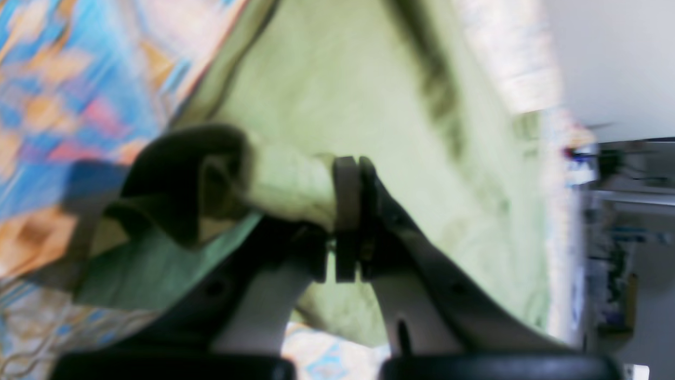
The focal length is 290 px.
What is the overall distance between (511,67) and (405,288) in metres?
0.487

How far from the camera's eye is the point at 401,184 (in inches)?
9.16

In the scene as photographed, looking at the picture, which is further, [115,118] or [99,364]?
[115,118]

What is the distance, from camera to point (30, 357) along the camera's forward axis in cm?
9.0

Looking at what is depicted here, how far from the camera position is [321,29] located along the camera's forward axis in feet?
0.577

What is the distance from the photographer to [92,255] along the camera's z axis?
0.320ft

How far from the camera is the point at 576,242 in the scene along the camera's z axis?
872mm

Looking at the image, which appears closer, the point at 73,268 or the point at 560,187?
the point at 73,268

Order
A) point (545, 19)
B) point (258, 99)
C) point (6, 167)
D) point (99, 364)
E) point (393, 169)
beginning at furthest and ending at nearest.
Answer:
point (545, 19) > point (393, 169) > point (258, 99) > point (6, 167) > point (99, 364)

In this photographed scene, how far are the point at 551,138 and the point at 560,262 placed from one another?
302 mm

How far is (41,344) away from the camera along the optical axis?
0.092 meters

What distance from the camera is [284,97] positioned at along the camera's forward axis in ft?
0.526

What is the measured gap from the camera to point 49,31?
9.6 cm

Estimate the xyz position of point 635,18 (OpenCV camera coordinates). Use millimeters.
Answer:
(565, -326, 534)

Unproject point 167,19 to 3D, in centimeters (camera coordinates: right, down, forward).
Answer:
(-6.7, -6.8, 11.8)

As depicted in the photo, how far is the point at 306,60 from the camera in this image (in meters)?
0.169

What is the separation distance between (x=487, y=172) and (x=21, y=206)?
0.387m

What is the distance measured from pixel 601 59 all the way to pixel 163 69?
85.6 cm

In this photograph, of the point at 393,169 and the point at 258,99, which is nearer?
the point at 258,99

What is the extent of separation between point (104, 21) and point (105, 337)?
10.8 centimetres

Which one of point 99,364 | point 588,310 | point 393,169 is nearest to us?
point 99,364

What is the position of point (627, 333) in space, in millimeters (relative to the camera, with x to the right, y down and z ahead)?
(1480, 730, 1421)

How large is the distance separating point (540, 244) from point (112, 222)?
0.640 m
